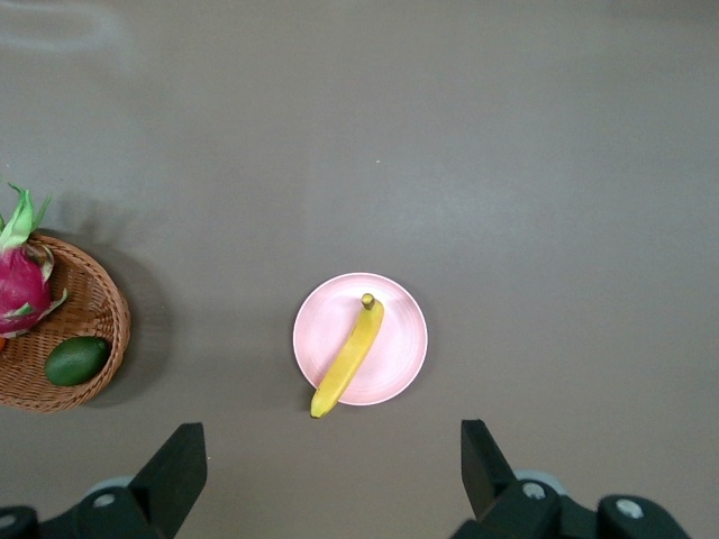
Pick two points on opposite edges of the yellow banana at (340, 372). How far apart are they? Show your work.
True size ≈ 18.7 cm
Edges: (318, 418), (377, 301)
Size in the image = √((377 - 318)² + (418 - 301)²) = 131 px
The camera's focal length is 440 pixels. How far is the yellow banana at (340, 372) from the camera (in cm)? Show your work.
Depth = focal length · true size / size in the image = 440 · 18.7 / 131 = 62.8 cm
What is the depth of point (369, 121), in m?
0.649
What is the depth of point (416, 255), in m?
0.657
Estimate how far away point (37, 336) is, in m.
0.644
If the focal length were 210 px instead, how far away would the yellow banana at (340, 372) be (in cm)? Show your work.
Depth = focal length · true size / size in the image = 210 · 18.7 / 131 = 30.0 cm
